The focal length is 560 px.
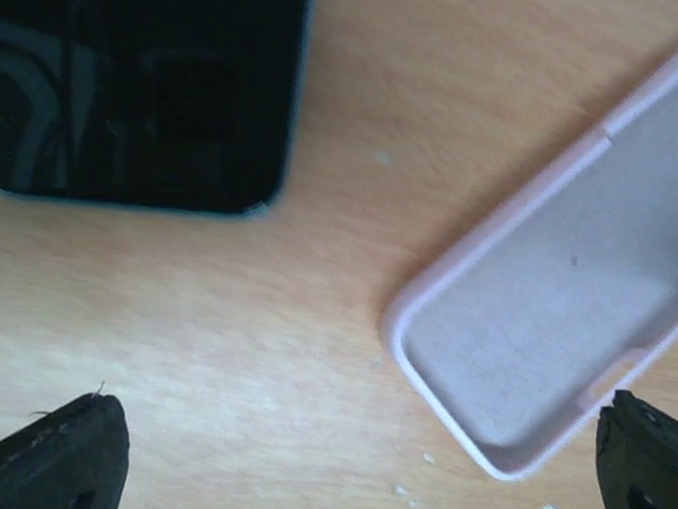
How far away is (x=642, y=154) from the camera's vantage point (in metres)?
0.181

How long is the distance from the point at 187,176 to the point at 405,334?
79 millimetres

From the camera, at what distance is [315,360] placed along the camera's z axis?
0.164 metres

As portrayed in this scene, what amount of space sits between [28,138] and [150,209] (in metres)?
0.030

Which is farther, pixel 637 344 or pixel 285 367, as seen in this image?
pixel 637 344

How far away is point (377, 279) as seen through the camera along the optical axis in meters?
0.164

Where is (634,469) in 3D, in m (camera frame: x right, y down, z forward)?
(0.047, 0.034, 0.088)

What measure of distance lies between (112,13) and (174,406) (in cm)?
10.0

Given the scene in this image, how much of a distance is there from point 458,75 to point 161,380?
117mm

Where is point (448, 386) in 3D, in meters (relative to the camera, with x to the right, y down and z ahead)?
(0.035, 0.042, 0.179)

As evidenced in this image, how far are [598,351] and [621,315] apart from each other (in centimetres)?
1.5

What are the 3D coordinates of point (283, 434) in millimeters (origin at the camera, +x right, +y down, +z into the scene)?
(-16, 52, 167)

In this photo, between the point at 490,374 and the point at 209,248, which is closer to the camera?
the point at 209,248

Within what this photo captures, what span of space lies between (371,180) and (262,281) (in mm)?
41

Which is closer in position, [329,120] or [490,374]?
[329,120]

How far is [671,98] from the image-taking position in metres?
0.179

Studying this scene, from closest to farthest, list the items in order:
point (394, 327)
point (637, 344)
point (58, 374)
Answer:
point (58, 374) < point (394, 327) < point (637, 344)

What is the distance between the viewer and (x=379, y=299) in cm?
16.6

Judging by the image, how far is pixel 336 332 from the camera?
164 millimetres

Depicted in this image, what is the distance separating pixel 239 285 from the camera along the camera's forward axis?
0.153 metres

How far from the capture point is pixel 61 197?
13.0 cm

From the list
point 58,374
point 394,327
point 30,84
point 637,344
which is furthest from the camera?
point 637,344

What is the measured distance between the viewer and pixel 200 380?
15.6cm
